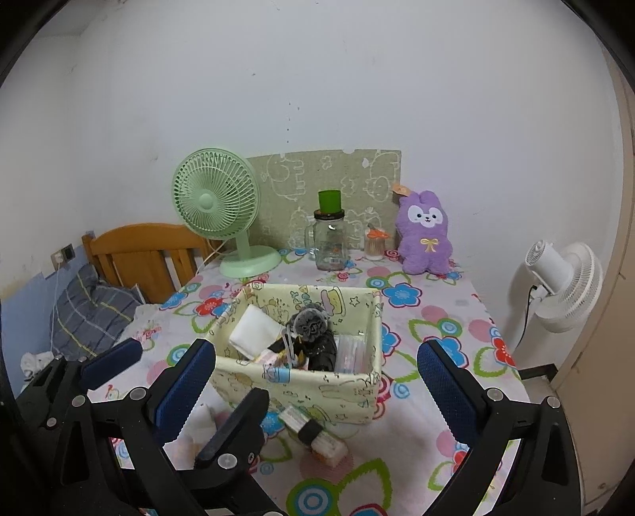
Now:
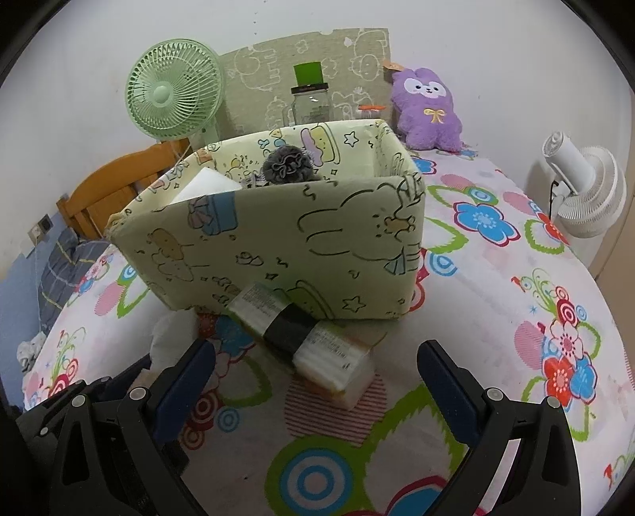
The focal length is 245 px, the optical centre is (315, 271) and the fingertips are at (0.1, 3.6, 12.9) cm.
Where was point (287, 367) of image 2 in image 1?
[304, 445]
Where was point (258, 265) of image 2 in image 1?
[294, 396]
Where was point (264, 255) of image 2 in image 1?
[299, 394]
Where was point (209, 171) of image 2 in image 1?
[254, 308]
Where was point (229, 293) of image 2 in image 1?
[273, 403]
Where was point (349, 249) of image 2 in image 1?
[341, 397]
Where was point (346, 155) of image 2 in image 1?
[349, 311]
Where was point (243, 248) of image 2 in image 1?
[288, 389]
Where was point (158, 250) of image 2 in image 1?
[234, 378]
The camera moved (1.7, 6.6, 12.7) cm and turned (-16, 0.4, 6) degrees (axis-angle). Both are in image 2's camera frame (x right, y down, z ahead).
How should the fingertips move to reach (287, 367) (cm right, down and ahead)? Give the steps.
In image 1: (304, 445)
Lens distortion: too large to triangulate
Depth ≈ 10.9 cm
Right of the camera ≈ -1.3 cm
Down from the camera ≈ 4.5 cm
Offset = (right, down, depth) - fingertips = (-1.3, 4.5, 10.9) - (0.1, 3.6, 12.9) = (-1.4, 0.9, -2.0) cm
Between the fingers? yes
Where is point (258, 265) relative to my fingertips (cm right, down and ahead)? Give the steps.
In image 1: (294, 396)
Lens distortion: too large to triangulate
Depth ≈ 12.6 cm
Right of the camera = (x - centre x) * depth / focal length = (258 - 315) * 12.6 / 245 = -2.9 cm
Down from the camera = (y - centre y) * depth / focal length = (265 - 271) * 12.6 / 245 = -0.3 cm
Offset = (right, down, depth) - fingertips = (-2.9, -0.3, 12.6) - (0.1, 3.6, 12.9) = (-3.0, -3.9, -0.3) cm
Between the fingers? no
